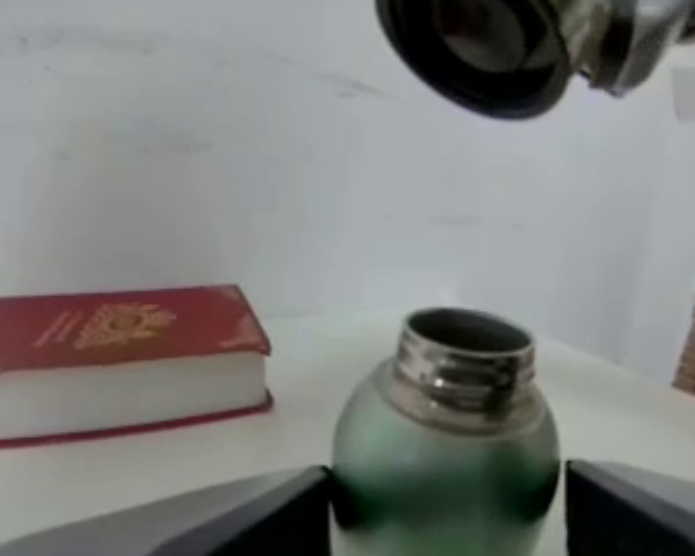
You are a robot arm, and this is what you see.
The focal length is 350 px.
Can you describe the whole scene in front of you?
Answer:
I see a white surface against a pale, slightly marked wall, with a thick red hardcover book with gold decoration lying on the left. An open green bottle with a silver neck stands between the dark tips of my gripper. Part of a round, dark-faced object with a metallic body hangs into view at the upper right.
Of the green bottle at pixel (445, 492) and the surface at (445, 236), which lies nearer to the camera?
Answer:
The green bottle at pixel (445, 492), I think.
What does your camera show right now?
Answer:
A green bottle without a lid sits between my gripper's fingers on a white surface, with a thick red book to the left and a round, dark-faced metallic object above.
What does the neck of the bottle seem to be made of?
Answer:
It seems to be made of shiny metal.
